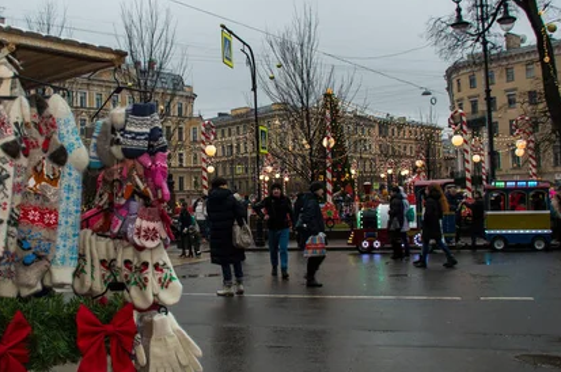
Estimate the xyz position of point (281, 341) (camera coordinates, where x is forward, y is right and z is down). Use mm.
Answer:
(7203, 9, 1748)

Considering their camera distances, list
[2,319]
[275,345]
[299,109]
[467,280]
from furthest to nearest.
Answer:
[299,109], [467,280], [275,345], [2,319]

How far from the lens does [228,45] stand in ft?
62.2

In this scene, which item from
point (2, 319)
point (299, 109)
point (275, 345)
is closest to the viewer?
point (2, 319)

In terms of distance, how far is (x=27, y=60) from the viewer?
161 inches

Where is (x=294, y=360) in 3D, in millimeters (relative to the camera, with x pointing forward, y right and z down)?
(6377, 129, 1733)

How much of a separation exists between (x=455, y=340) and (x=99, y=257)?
4521mm

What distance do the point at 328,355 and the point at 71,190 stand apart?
3.72m

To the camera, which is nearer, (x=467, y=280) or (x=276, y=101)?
(x=467, y=280)

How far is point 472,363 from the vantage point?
6.19 metres

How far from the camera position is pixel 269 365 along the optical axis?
6206 millimetres

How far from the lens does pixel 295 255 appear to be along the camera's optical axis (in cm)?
1787

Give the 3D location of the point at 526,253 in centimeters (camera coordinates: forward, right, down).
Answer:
(1699, 634, 173)

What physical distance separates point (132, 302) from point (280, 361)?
110 inches

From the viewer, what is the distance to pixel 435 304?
9.33 meters

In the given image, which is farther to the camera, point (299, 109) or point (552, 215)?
point (299, 109)

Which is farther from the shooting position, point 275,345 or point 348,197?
point 348,197

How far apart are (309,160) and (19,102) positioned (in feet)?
87.8

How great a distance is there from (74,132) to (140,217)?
677mm

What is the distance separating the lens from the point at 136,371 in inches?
152

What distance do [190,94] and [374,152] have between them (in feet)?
72.3

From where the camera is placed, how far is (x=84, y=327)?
346 cm

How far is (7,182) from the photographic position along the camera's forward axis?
3.44 m
